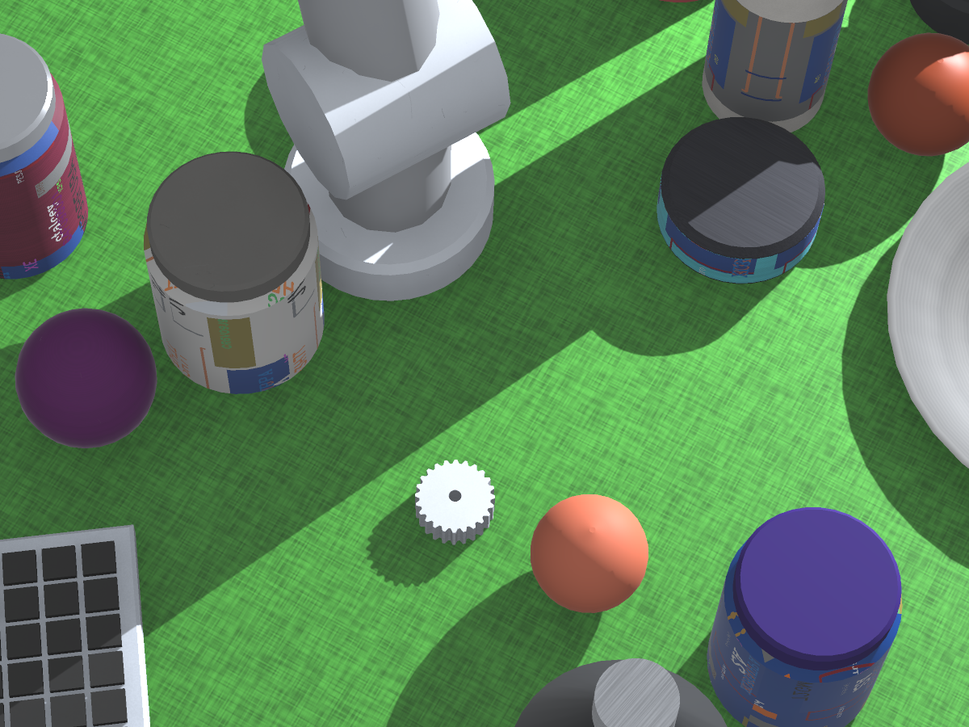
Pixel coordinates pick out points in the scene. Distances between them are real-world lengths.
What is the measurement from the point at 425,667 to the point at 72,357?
225mm

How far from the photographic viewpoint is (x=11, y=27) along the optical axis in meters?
1.391

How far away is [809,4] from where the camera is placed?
126.1 cm

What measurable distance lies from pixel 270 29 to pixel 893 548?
441 millimetres

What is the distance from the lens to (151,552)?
1251mm

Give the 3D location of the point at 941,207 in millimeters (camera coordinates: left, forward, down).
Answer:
(-238, 1329, -81)

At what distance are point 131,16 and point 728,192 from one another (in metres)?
0.345

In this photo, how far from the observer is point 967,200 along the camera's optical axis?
4.375 feet

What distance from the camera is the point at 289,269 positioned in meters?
1.207

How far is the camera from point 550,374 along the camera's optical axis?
1300mm

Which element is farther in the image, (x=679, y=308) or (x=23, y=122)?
(x=679, y=308)

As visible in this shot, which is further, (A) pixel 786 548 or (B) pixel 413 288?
(B) pixel 413 288

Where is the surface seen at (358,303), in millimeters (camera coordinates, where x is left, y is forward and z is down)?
(65, 1317, -31)

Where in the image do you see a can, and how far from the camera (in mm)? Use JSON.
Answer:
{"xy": [740, 199], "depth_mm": 1308}

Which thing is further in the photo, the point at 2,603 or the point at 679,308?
the point at 679,308

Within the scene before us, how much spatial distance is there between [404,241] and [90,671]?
0.880 feet

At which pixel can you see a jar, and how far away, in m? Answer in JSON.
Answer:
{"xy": [804, 620], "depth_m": 1.126}

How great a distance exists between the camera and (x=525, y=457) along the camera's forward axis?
4.194 feet

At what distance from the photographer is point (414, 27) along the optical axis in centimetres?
117.6
